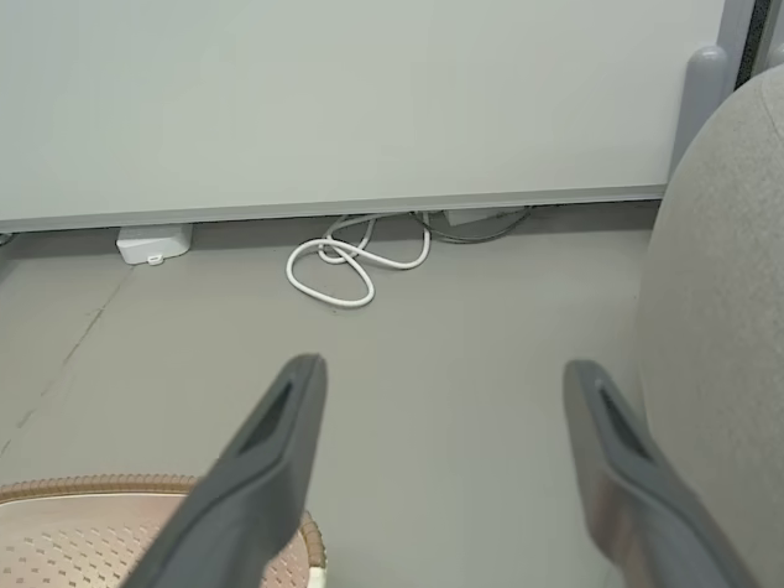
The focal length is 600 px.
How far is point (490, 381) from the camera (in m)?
0.65
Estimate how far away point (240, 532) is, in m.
0.07
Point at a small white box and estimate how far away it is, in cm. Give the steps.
Position in the image: (145, 242)
Edges: (118, 246), (191, 243)
Size in the image = sqrt((191 - 118)^2 + (246 - 243)^2) = 73 px
Physical size: about 9.8 cm
Depth = focal length * physical size / size in the image = 600 * 9.8 / 73 = 80.5 cm
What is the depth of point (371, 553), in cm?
52.2
